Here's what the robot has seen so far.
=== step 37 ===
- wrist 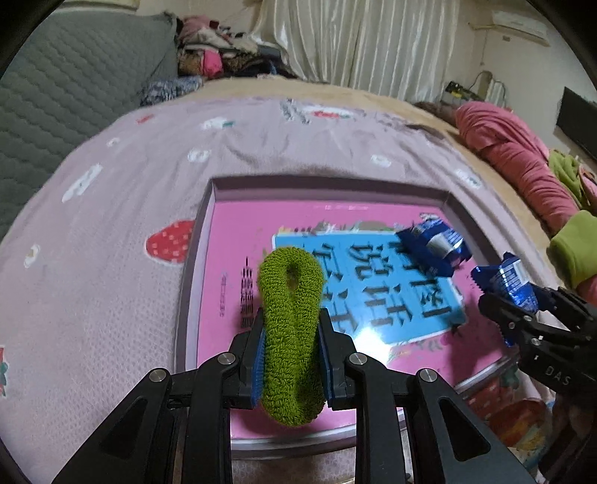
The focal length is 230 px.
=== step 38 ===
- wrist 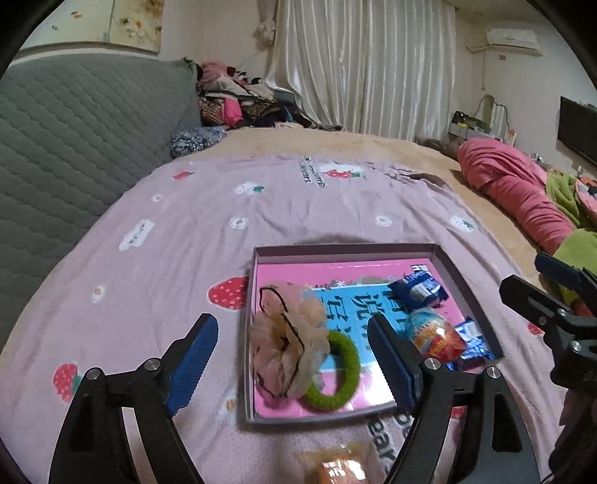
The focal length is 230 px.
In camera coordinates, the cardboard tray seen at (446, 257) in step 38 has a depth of 0.32 m.
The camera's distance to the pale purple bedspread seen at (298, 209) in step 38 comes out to 0.45 m.
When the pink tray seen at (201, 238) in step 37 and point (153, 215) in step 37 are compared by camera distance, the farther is point (153, 215) in step 37.
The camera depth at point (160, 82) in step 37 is 0.69 m.
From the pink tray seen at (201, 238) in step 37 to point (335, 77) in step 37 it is 2.53 m.
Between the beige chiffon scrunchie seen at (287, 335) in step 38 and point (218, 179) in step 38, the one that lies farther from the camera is point (218, 179) in step 38.
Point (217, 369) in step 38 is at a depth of 0.21 m.
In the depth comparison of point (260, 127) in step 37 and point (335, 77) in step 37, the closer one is point (260, 127) in step 37.
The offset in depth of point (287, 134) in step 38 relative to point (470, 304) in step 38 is 0.91 m.
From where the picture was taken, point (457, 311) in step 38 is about 0.27 m away.
